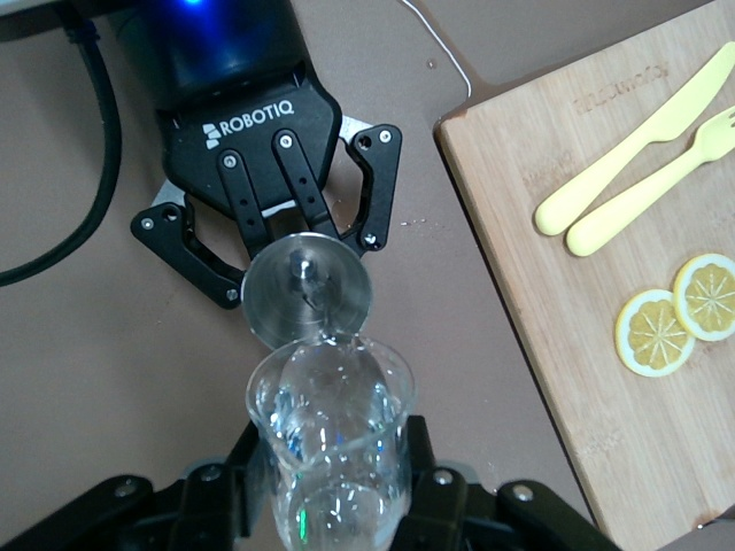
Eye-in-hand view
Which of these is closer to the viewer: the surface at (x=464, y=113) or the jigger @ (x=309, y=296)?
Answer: the jigger @ (x=309, y=296)
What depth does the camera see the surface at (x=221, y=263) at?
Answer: 19.6 cm
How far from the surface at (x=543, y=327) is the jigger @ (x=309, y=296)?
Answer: 18.4 cm
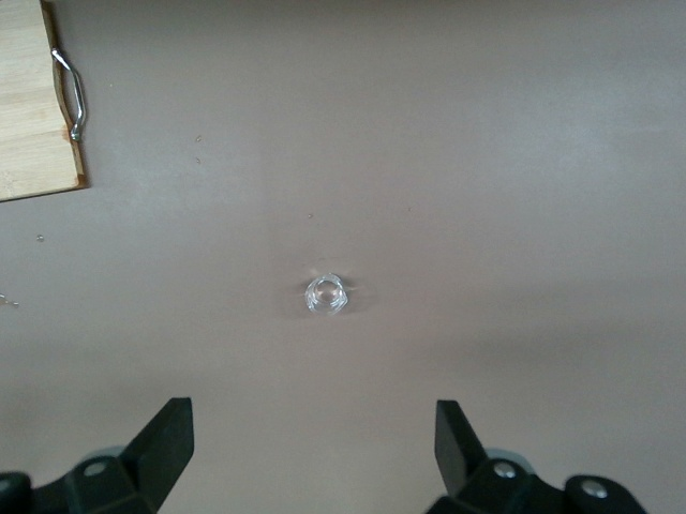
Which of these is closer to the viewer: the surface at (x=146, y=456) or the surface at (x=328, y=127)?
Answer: the surface at (x=146, y=456)
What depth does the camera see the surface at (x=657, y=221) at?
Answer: 54.7 cm
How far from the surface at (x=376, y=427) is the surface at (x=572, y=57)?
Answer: 56.0 cm
